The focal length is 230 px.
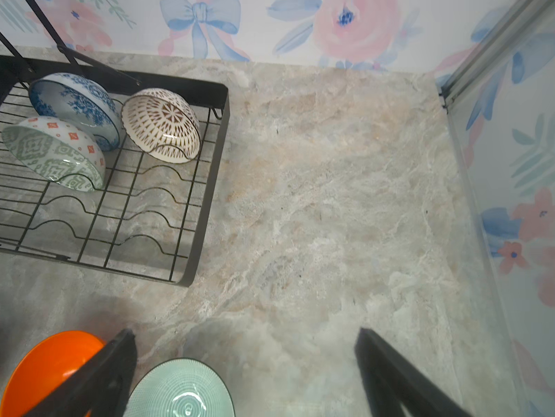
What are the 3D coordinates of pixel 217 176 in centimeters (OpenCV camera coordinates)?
(-10.1, -5.0, 37.6)

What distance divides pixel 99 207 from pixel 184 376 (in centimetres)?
24.4

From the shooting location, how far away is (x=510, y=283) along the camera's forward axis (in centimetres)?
40.6

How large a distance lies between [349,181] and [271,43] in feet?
0.945

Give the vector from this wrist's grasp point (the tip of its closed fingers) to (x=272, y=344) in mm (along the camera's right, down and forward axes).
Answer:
(5, 114, 211)

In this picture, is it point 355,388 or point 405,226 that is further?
point 405,226

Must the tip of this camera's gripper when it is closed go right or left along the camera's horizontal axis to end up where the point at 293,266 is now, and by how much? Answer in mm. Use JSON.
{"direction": "right", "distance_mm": 34}

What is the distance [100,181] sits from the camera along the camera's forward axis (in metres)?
0.317

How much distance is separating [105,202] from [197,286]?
7.60 inches

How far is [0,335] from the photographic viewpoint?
0.849 feet

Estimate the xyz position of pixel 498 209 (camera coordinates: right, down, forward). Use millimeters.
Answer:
(358, 1, 435)

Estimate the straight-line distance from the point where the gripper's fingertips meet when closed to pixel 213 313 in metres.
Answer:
0.240

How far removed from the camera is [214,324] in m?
0.302

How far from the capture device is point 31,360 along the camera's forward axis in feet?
0.717

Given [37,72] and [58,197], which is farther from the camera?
[37,72]

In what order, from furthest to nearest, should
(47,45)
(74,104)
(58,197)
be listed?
(47,45), (74,104), (58,197)

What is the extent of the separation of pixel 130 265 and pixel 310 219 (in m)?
0.273

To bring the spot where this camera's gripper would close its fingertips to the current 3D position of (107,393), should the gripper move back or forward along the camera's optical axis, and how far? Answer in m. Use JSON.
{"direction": "back", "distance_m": 0.030}

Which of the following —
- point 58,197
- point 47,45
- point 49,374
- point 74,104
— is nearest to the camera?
point 49,374

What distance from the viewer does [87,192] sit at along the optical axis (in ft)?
1.100

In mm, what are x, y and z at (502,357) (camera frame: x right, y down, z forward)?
(282, 177, 339)

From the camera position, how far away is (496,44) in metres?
0.436

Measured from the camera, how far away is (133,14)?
1.297ft

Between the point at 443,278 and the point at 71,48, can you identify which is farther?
the point at 71,48

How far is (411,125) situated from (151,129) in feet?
1.487

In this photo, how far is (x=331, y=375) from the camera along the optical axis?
0.993 ft

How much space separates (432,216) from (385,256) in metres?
0.103
